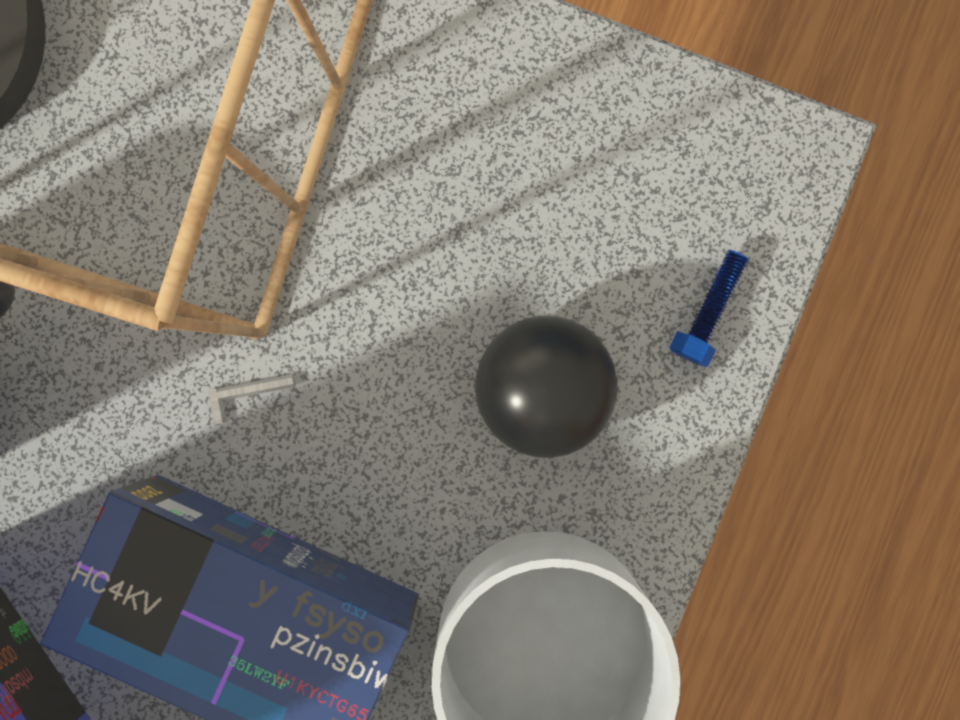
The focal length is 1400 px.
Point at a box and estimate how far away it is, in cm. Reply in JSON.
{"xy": [227, 612], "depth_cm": 50.7}
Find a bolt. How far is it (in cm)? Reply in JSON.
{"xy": [710, 312], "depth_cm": 57.4}
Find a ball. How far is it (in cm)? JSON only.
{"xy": [546, 386], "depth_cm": 52.9}
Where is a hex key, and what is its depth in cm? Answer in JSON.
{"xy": [243, 392], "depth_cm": 58.1}
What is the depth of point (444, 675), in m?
0.544
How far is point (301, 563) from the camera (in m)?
0.536
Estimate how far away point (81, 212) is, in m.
0.586
